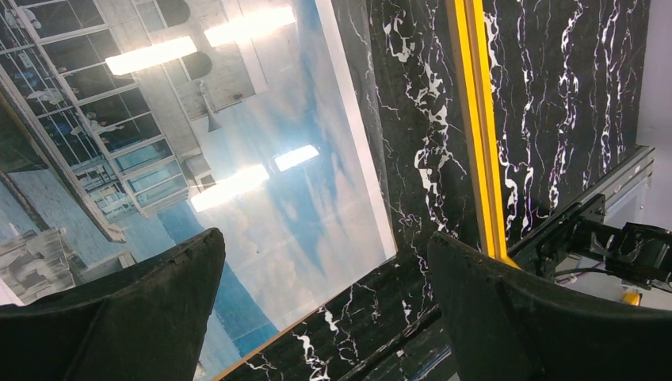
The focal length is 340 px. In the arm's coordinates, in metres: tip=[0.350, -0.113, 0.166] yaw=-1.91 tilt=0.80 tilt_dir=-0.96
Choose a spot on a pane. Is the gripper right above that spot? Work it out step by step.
Pane: at (152, 152)
Going straight down, the gripper lands at: (231, 175)
Gap right in the image ~ -0.053 m
Gap up in the image ~ 0.022 m
Image right, in the arm's axes = (cos(yaw), sin(yaw)) = (cos(-1.91), sin(-1.91)) = (-0.333, -0.943)
Image up, in the arm's axes = (-sin(yaw), cos(yaw)) = (0.943, -0.333)
Move = gap right * image right + gap up * image up = -0.053 * (-0.333, -0.943) + 0.022 * (0.943, -0.333) = (0.038, 0.043) m
Goal = tip + move = (0.350, -0.113) + (0.038, 0.043) = (0.388, -0.070) m
Distance to move = sqrt(0.038**2 + 0.043**2) = 0.057 m
Lined up (within 0.02 m)? 0.057 >= 0.02, so no
